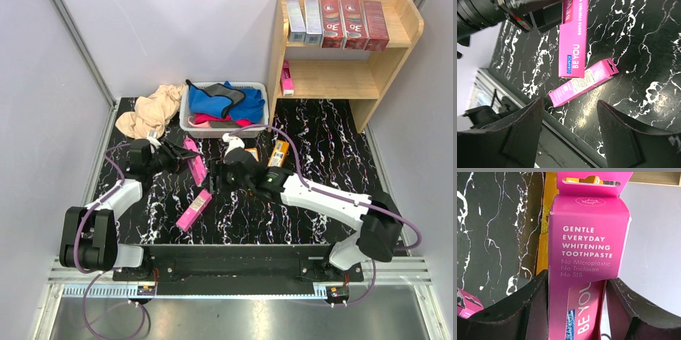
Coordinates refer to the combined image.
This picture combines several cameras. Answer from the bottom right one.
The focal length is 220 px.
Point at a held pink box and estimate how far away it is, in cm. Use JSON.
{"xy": [587, 236], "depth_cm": 10.4}
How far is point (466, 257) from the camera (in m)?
0.242
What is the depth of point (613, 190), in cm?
11.9
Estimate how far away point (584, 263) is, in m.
0.112
